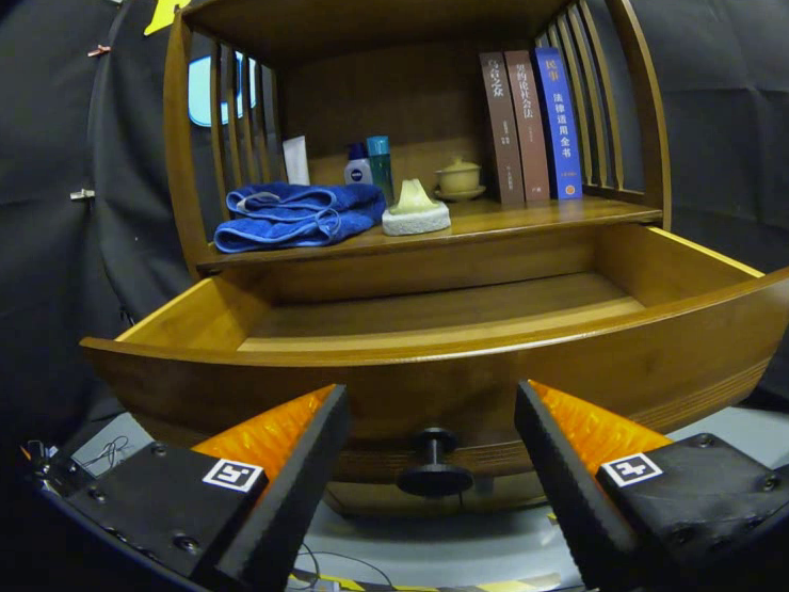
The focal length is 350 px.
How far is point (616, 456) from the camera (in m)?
0.07
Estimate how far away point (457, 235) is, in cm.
33.7
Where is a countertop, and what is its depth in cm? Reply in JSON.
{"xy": [552, 218], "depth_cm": 36.0}
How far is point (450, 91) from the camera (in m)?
0.61
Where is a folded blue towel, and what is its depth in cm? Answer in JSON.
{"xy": [296, 216], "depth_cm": 37.7}
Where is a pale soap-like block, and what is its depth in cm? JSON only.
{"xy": [415, 203], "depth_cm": 36.8}
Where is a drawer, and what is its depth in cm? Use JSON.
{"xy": [447, 352], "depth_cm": 14.4}
